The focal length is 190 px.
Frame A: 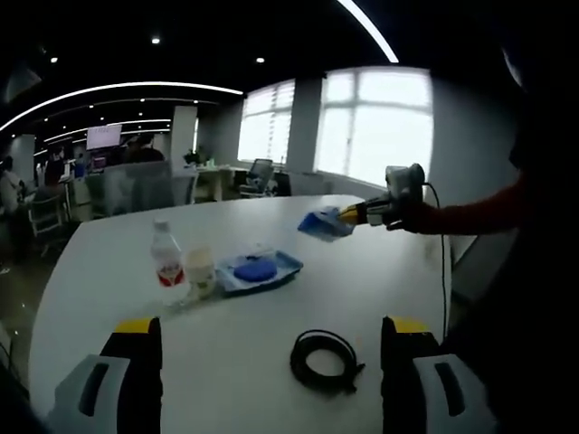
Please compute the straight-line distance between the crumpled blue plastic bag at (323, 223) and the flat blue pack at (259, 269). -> Straight line: 0.20m.
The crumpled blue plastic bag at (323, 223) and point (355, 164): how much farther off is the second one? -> About 2.07m further away.
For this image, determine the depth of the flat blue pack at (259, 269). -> Around 0.46m.
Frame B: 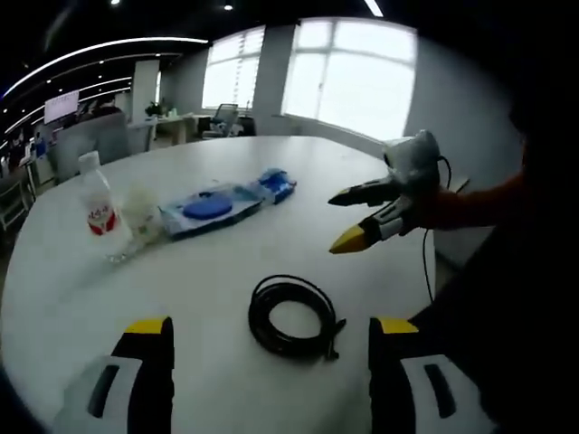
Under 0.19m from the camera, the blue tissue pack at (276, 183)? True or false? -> False
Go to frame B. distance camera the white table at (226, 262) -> Roughly 0.28m from the viewpoint.
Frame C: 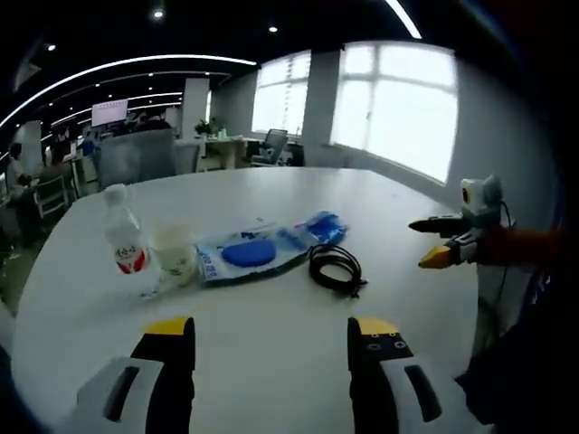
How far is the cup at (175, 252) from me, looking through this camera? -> I'd say 0.25m.
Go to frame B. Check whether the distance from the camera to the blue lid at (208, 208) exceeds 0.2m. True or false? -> True
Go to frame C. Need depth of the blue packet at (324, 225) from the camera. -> 0.45m from the camera.
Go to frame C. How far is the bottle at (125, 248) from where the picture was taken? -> 0.19m or so.
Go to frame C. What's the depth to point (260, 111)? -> It's 3.90m away.
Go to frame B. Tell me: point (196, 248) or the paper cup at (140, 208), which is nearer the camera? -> Pretty sure it's the paper cup at (140, 208).
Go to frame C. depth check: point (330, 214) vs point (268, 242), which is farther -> It's point (330, 214).
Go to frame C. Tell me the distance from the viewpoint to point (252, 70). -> The camera is 3.66m from point (252, 70).
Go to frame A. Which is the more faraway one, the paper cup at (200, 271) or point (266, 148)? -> Farther: point (266, 148)
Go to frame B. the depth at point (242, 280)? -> Depth: 0.26m.
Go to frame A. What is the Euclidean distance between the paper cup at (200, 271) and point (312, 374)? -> Best guess: 0.26m.
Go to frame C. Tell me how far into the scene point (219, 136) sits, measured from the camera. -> It's 3.22m away.
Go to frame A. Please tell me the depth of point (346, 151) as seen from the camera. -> About 2.51m.
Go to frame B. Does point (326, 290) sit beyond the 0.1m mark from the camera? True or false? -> True
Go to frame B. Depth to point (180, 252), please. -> Somewhere near 0.28m.
